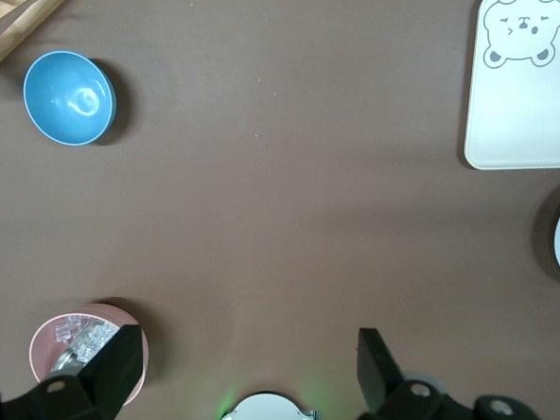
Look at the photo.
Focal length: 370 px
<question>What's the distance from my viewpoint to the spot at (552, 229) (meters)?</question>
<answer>0.626 meters</answer>
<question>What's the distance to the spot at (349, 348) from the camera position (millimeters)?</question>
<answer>691 millimeters</answer>
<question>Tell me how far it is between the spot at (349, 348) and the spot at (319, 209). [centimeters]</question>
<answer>27.8 centimeters</answer>
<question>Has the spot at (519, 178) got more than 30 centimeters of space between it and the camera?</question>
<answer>yes</answer>
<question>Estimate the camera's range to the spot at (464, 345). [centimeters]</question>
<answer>68.5 centimeters</answer>
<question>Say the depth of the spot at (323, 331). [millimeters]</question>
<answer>684 millimeters</answer>
